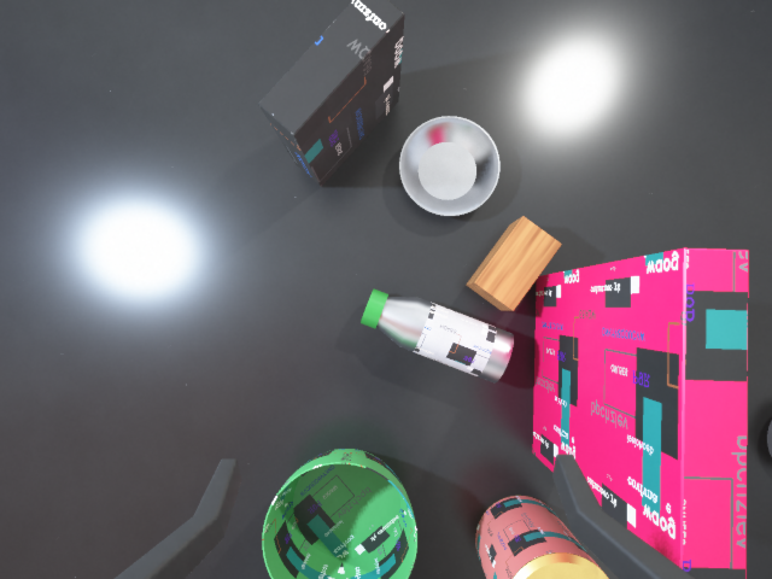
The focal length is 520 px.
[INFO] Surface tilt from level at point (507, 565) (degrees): 90
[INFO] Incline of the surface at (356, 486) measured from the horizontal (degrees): 0
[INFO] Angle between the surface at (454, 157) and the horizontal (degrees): 0
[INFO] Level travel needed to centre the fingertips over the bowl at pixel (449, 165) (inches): 6.6
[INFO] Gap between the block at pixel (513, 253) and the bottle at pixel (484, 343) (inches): 0.6
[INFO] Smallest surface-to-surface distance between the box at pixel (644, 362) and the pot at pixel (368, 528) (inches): 4.2
